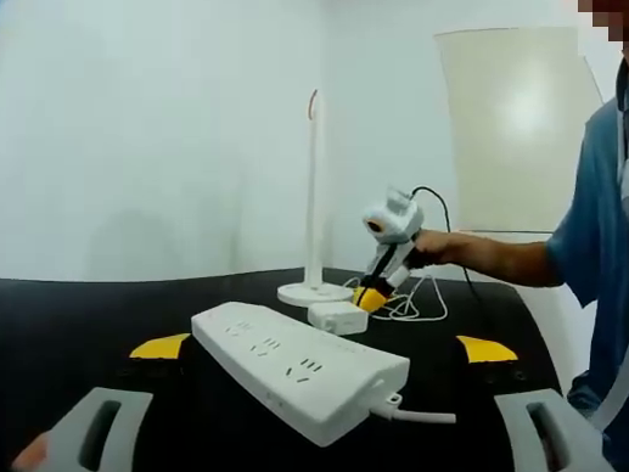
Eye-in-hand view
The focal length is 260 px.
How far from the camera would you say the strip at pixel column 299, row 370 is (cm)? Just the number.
15.8

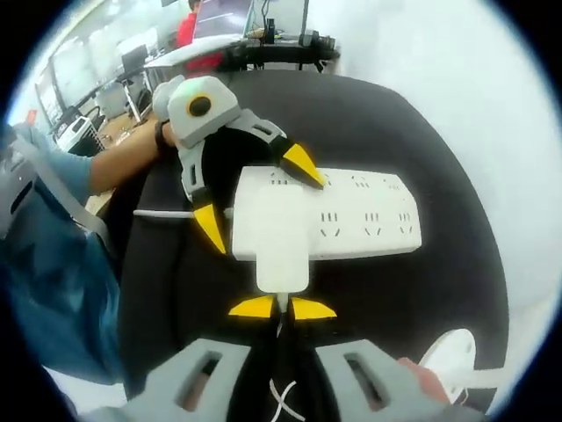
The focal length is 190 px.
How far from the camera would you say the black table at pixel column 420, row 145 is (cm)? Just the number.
30.8

